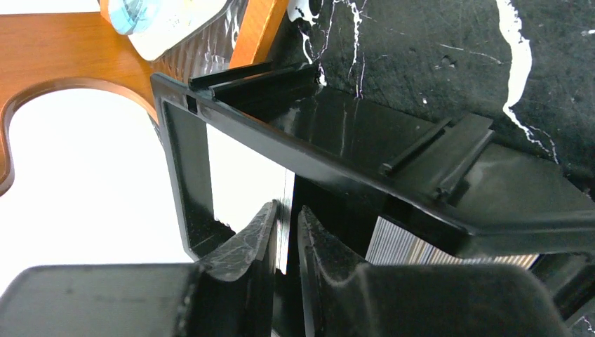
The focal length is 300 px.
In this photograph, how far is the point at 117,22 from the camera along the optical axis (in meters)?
0.23

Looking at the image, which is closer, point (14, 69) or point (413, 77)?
point (413, 77)

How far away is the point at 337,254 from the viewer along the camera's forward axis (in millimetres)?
83

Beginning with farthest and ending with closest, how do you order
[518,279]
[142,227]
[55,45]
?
1. [142,227]
2. [55,45]
3. [518,279]

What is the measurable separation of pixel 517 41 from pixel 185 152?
5.92 inches

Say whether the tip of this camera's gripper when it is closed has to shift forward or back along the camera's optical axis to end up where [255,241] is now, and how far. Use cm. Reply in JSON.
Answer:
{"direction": "back", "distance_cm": 5.6}

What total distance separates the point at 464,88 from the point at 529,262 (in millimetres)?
70

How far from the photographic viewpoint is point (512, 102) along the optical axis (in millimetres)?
115

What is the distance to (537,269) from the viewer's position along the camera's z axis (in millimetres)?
93

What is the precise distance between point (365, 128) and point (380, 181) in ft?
0.15

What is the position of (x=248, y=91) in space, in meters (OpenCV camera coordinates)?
(-0.018, -0.034, 0.129)

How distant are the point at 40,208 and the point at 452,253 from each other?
1.305 feet

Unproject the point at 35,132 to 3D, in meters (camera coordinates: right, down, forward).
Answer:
(-0.275, -0.042, 0.321)

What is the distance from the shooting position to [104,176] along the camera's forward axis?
36.3 centimetres

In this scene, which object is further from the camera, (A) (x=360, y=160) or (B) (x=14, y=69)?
(B) (x=14, y=69)

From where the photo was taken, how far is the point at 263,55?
0.540 feet

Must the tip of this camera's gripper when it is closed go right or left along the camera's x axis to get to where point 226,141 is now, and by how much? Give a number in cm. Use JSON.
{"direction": "left", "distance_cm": 3.0}

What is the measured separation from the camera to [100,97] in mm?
362

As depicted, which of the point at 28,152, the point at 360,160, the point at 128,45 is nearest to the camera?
the point at 360,160

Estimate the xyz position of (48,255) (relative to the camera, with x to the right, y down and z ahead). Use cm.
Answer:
(-26.3, 9.1, 32.4)

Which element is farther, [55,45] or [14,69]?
[55,45]

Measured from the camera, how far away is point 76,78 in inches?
9.11

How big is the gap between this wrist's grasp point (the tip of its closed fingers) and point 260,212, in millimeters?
26

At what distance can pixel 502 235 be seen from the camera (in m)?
0.07

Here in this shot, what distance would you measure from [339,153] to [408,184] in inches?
0.97

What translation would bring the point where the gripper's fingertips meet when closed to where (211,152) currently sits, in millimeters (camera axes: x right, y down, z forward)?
(-41, -28, 16)

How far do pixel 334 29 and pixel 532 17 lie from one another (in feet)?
0.27
